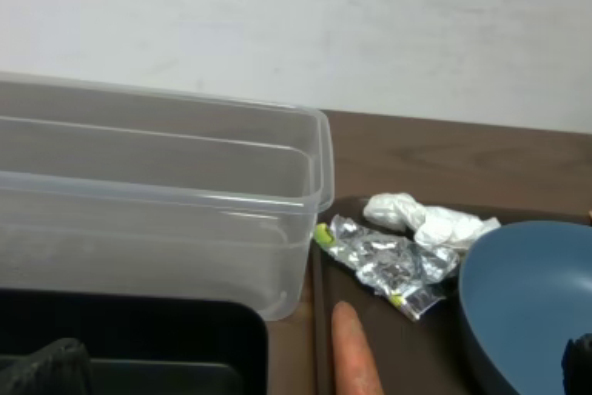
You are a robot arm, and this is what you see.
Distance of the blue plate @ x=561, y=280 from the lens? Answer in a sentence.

The distance between the lens and the blue plate @ x=561, y=280 is 366 mm.

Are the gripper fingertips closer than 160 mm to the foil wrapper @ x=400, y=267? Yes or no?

No

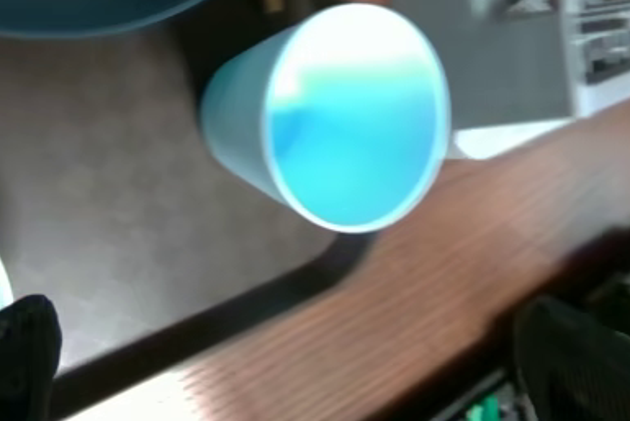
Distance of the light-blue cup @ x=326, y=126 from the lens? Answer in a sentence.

The distance between the lens and the light-blue cup @ x=326, y=126 is 243 mm.

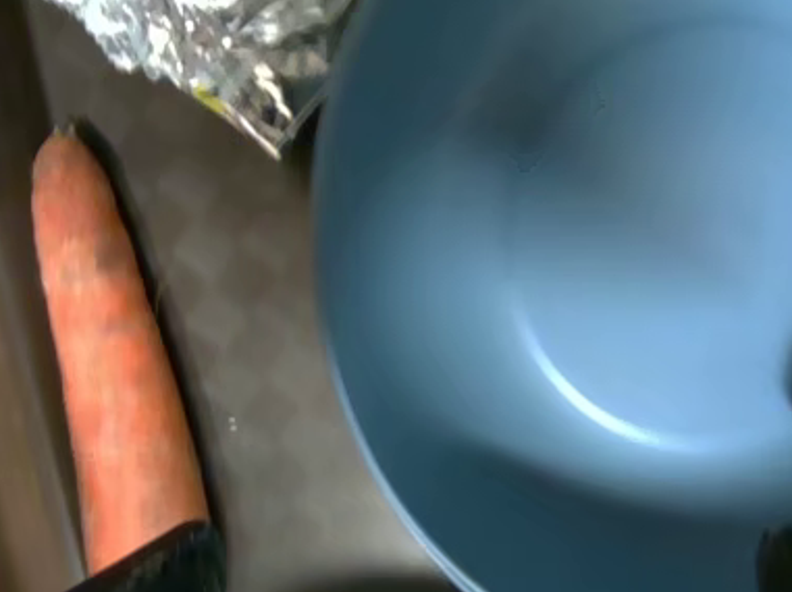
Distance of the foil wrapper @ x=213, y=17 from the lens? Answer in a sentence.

The distance between the lens and the foil wrapper @ x=213, y=17 is 149 mm.

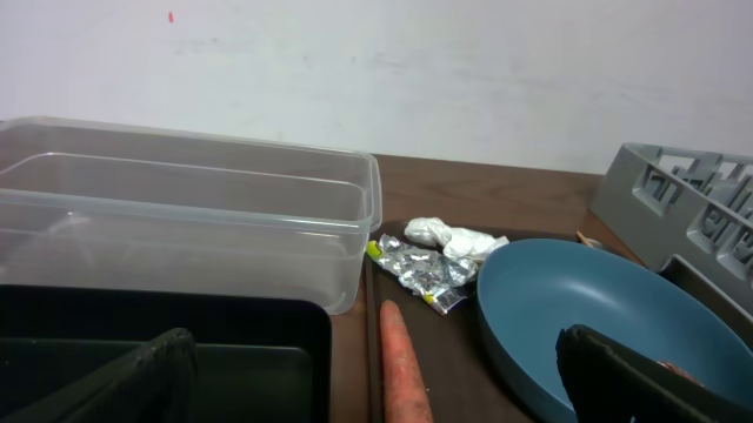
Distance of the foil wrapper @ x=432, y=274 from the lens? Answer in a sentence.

The distance between the lens and the foil wrapper @ x=432, y=274 is 349 mm.

